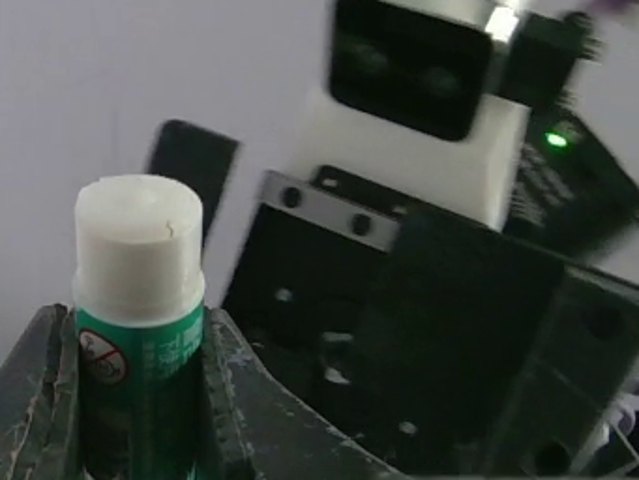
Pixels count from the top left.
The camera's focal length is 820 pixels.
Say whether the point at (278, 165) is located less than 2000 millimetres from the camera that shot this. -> yes
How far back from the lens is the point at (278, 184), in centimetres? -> Approximately 22.9 centimetres.
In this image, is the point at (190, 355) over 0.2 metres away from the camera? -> no
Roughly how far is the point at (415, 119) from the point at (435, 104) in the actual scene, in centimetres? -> Roughly 0.8 centimetres in a straight line.
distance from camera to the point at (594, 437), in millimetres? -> Maybe 201 millimetres.
